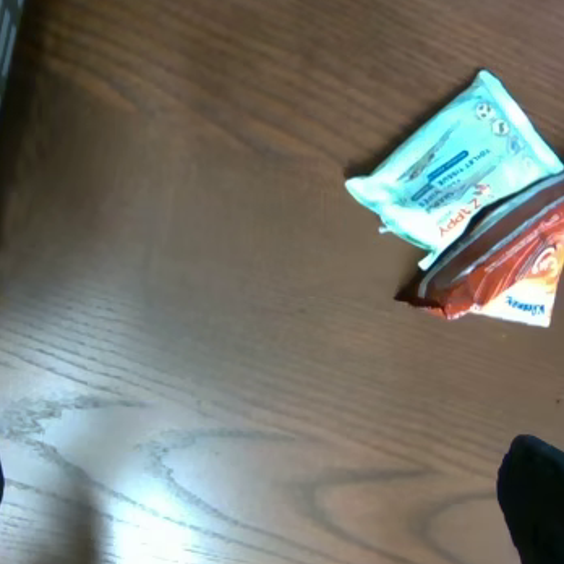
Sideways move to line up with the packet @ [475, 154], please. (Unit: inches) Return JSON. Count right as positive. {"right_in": 5.8}
